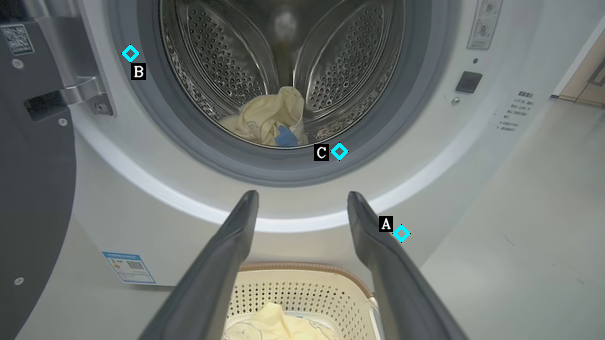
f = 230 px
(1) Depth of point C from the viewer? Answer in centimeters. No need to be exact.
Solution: Estimated at 32 centimetres.
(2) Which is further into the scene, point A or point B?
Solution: Point A is the farther one.
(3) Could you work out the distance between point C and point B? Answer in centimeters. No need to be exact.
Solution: Roughly 26 centimetres.
